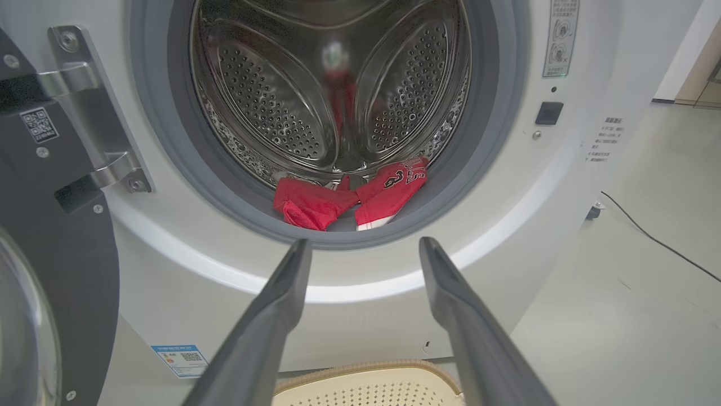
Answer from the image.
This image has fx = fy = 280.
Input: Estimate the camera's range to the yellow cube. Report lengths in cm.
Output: I can't tell, because I don't see any yellow cube.
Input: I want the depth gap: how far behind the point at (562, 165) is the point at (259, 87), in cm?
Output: Around 23.6 cm, I think.
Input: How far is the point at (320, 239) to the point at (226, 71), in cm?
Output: 38.1 cm or so.
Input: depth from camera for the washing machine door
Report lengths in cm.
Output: Looks like 17.7 cm.
